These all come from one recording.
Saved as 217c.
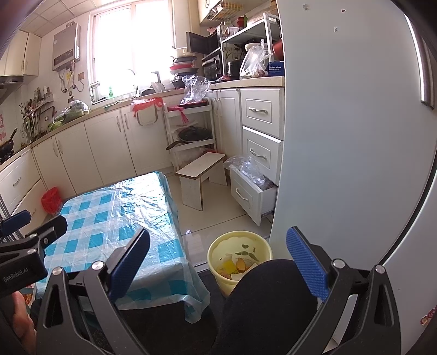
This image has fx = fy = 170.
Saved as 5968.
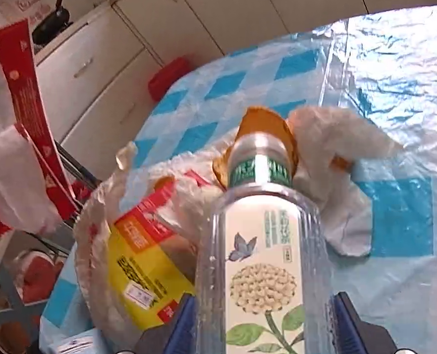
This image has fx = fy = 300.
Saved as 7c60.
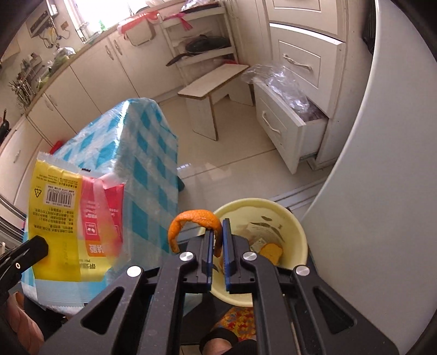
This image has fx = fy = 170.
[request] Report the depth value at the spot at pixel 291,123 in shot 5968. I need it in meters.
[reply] Around 0.201 metres.
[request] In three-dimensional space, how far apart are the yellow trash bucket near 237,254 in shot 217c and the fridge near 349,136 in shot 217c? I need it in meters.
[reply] Around 0.601 metres.
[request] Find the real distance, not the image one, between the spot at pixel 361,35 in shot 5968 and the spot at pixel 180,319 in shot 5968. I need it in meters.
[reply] Around 0.379 metres.
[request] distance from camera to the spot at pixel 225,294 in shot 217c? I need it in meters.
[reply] Around 0.552 metres.
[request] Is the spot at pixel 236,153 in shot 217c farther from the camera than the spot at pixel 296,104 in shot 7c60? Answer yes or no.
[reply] Yes.
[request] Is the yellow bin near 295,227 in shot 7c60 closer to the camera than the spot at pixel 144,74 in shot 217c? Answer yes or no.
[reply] Yes.
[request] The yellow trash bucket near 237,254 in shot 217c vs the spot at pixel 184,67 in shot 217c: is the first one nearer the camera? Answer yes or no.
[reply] Yes.
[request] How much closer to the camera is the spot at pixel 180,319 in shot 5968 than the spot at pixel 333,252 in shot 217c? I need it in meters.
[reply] 0.248 metres.
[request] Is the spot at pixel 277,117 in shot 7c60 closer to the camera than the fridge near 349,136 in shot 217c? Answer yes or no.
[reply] No.
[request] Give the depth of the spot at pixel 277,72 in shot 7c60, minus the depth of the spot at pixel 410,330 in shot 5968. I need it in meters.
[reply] 0.328 metres.
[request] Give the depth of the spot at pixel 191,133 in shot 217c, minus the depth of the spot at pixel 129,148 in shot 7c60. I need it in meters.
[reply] 1.042 metres.
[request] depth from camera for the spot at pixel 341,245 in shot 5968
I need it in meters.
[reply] Around 0.165 metres.
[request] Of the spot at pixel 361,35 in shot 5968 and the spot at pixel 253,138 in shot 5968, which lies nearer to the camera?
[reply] The spot at pixel 253,138 in shot 5968.
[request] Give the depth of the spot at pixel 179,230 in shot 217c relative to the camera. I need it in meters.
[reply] Around 0.464 metres.
